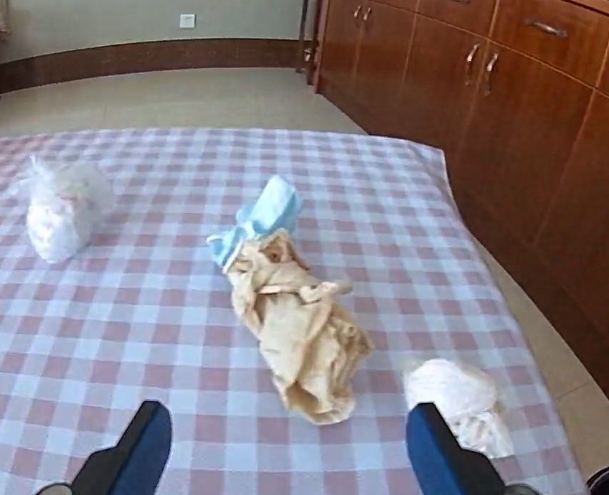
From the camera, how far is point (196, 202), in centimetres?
34.3
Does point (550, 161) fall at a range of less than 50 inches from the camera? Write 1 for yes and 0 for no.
1
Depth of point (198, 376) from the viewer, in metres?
0.209
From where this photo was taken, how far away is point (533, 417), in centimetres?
20.5
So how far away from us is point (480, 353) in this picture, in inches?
9.5
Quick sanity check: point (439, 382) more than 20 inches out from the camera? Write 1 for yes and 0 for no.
0
